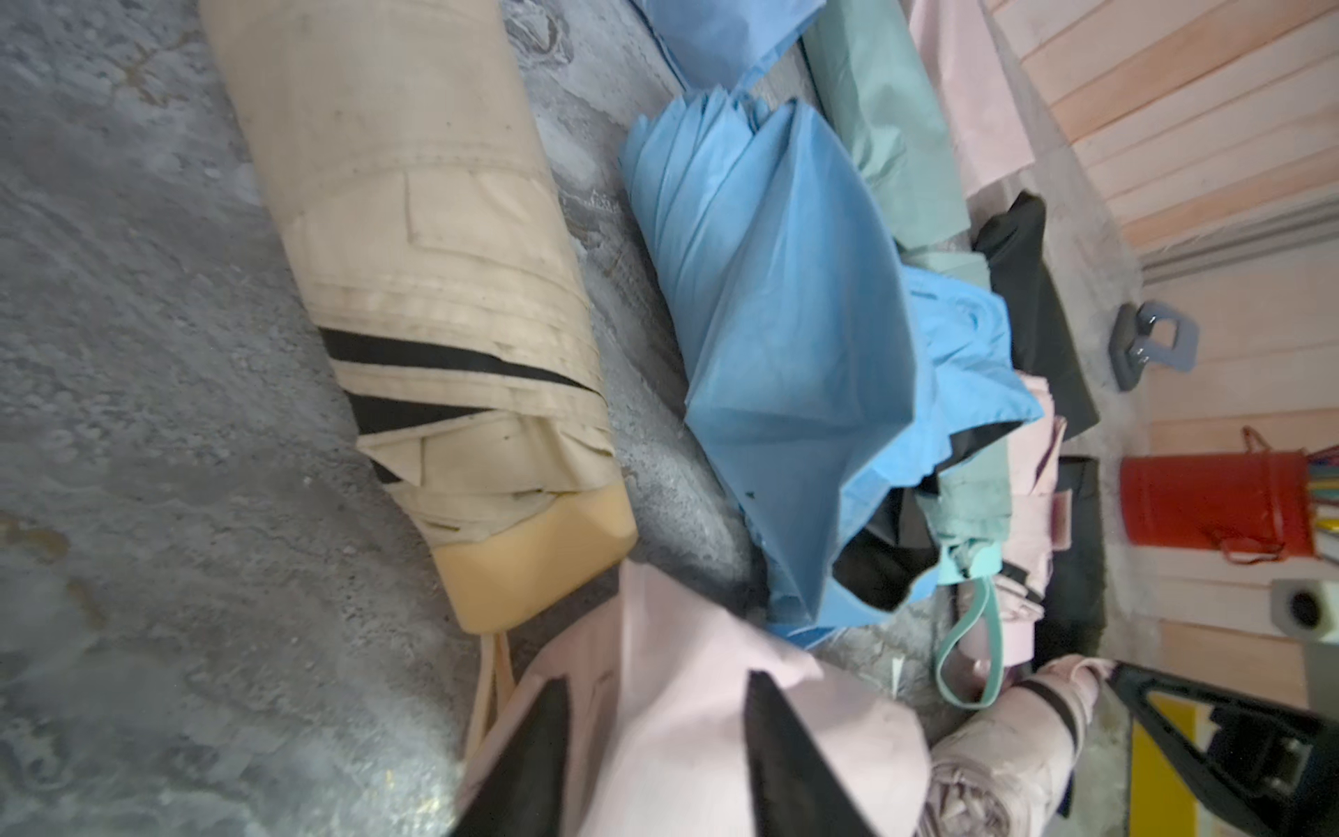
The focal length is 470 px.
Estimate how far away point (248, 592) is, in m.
0.11
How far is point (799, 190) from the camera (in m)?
0.13
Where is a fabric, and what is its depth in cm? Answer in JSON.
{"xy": [379, 94], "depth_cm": 9.0}
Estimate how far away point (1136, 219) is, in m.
0.60
